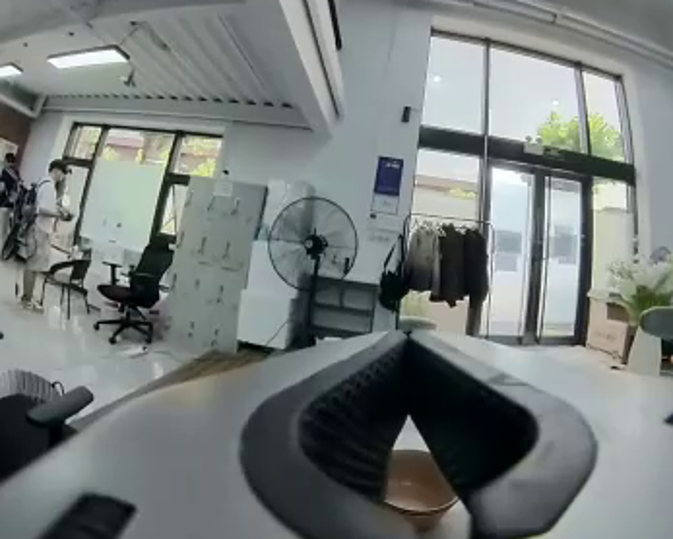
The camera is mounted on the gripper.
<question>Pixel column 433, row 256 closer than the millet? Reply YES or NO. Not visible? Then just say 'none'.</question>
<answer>none</answer>
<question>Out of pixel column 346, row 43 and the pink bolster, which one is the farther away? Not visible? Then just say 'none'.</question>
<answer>none</answer>
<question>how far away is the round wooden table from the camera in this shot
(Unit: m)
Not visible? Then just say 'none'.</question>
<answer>none</answer>
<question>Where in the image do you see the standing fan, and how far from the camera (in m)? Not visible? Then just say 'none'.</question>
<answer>column 313, row 249, 2.52 m</answer>
